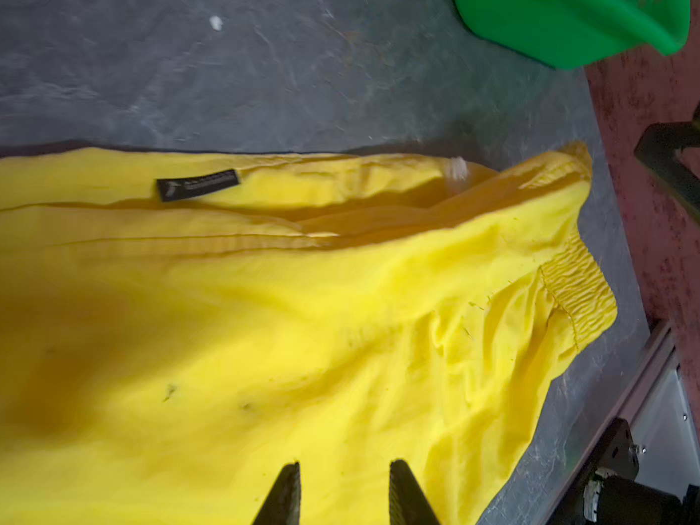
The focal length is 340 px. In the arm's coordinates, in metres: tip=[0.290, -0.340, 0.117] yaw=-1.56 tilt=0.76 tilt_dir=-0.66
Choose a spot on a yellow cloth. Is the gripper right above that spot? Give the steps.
Yellow cloth: pixel (124, 350)
Where the gripper would land: (252, 414)
Offset right in the picture ≈ -0.056 m
Offset up in the picture ≈ 0.032 m
Picture right, in the arm's axes = (cos(yaw), sin(yaw)) = (cos(-1.56), sin(-1.56)) = (0.011, -1.000)
Picture up, in the arm's axes = (-sin(yaw), cos(yaw)) = (1.000, 0.011)
Move = offset right × picture right + offset up × picture up = -0.056 × (0.011, -1.000) + 0.032 × (1.000, 0.011) = (0.031, 0.056) m
Target = tip + move = (0.290, -0.340) + (0.031, 0.056) = (0.321, -0.284) m
Length of the move = √(0.031² + 0.056²) = 0.064 m
Lined up (within 0.02 m)? 0.064 ≥ 0.02, so no
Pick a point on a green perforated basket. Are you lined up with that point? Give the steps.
Green perforated basket: pixel (566, 28)
Where the gripper would land: (252, 414)
Offset right in the picture ≈ 0.248 m
Offset up in the picture ≈ 0.276 m
Picture right, in the arm's axes = (cos(yaw), sin(yaw)) = (cos(-1.56), sin(-1.56)) = (0.011, -1.000)
Picture up, in the arm's axes = (-sin(yaw), cos(yaw)) = (1.000, 0.011)
Move = offset right × picture right + offset up × picture up = 0.248 × (0.011, -1.000) + 0.276 × (1.000, 0.011) = (0.279, -0.245) m
Target = tip + move = (0.290, -0.340) + (0.279, -0.245) = (0.569, -0.585) m
Length of the move = √(0.279² + (-0.245)²) = 0.371 m
Lined up (within 0.02 m)? 0.371 ≥ 0.02, so no
